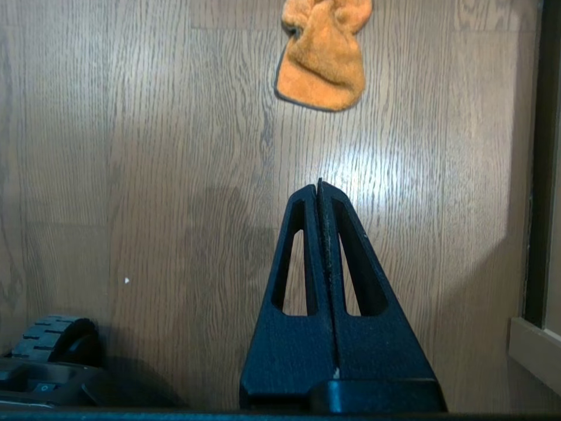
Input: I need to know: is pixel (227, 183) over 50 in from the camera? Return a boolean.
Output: false
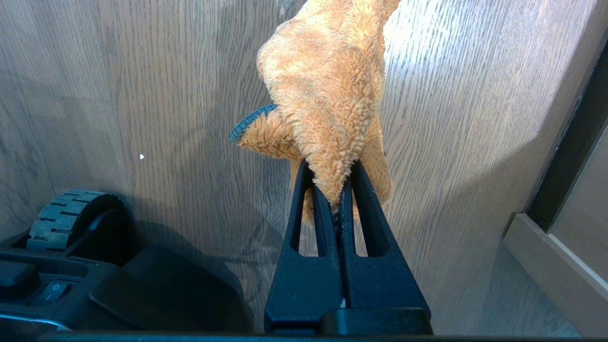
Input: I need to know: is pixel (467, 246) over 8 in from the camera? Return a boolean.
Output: true
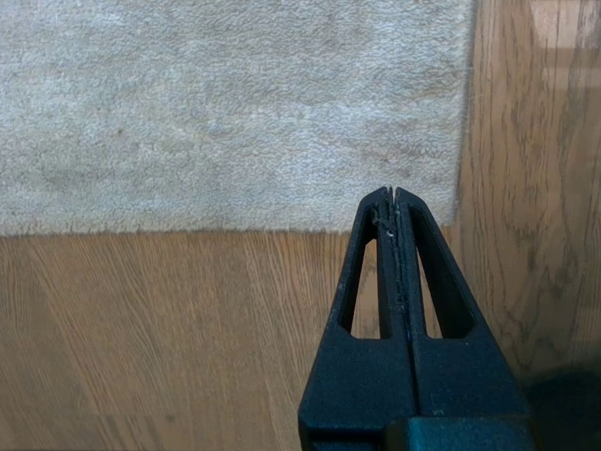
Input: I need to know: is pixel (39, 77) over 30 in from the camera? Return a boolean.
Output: false
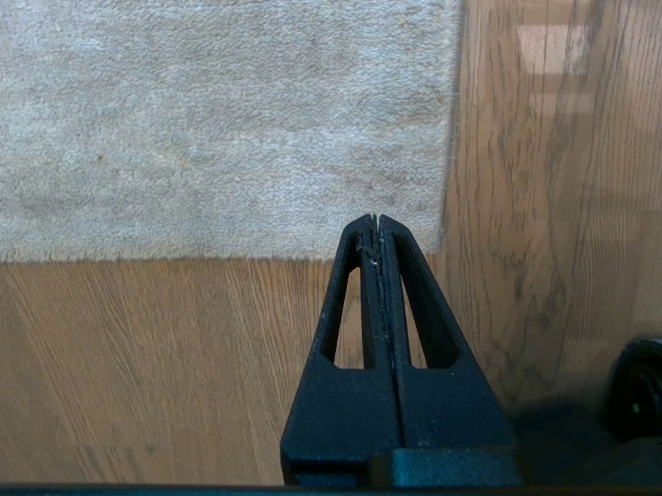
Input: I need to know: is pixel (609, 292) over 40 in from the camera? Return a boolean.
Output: false
